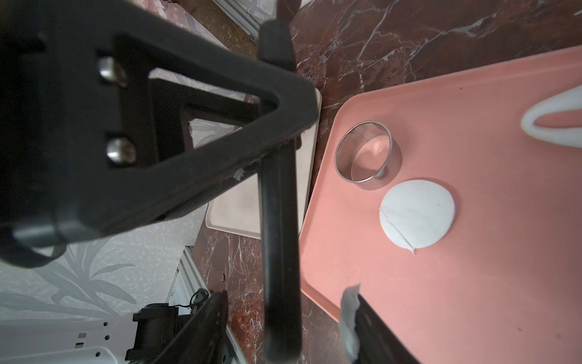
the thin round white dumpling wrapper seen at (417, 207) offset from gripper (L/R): 0.13 meters right
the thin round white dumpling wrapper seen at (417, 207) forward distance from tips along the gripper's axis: 0.11 meters
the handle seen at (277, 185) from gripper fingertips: 0.05 meters
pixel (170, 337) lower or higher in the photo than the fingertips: lower
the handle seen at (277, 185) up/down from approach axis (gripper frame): 0.05 meters up
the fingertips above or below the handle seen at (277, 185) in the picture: below
